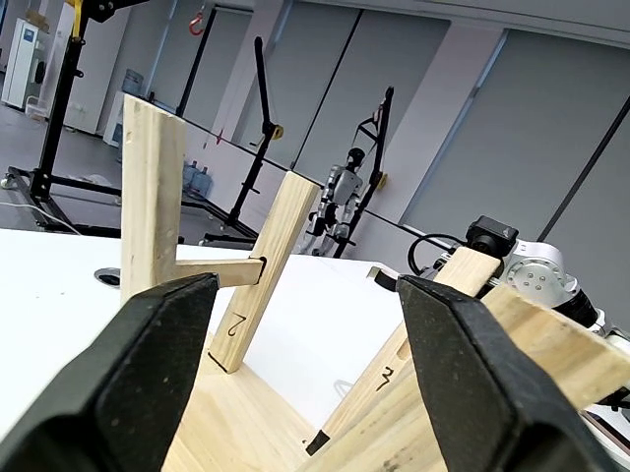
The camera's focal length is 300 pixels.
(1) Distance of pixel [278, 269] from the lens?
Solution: approx. 28.6 centimeters
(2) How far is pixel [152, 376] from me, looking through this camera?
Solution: approx. 6.2 centimeters
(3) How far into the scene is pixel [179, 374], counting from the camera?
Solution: approx. 7.3 centimeters
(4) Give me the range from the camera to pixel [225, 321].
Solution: approx. 31.1 centimeters
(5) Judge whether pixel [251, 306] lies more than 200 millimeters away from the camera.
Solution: yes
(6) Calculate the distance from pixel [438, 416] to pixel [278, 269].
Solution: approx. 22.6 centimeters
